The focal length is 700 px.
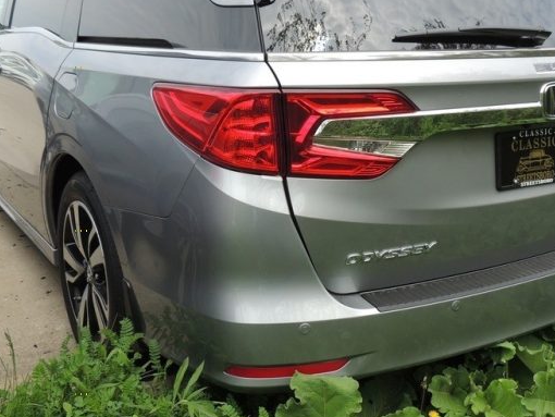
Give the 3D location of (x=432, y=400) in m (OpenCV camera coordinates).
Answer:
(0.48, 0.60, 2.22)

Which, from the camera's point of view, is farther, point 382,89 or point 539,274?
point 539,274

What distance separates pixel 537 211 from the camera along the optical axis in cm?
213

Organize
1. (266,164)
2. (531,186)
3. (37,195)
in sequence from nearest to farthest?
(266,164) < (531,186) < (37,195)

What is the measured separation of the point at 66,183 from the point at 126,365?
0.82 meters

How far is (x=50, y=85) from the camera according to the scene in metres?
2.76

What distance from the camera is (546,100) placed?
2.04 m

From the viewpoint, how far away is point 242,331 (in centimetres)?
181

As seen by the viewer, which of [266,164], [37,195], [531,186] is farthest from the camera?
[37,195]

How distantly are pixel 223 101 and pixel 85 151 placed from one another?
2.64 ft

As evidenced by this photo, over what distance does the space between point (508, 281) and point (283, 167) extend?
0.81 m

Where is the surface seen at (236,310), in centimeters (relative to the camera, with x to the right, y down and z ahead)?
(-10, 26, 181)

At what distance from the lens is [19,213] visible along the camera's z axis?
11.7 ft

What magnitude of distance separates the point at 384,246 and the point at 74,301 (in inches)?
59.7

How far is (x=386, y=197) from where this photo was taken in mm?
1839

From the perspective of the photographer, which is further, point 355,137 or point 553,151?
point 553,151

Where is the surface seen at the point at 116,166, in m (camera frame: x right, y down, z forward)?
(-0.49, -0.13, 2.18)

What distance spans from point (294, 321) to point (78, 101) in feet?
3.92

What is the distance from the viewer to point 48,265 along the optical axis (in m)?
3.84

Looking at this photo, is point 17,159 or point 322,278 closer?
point 322,278

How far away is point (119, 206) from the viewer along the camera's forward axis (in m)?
2.19

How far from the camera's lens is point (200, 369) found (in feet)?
6.38

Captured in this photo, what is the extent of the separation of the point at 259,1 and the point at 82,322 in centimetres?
156
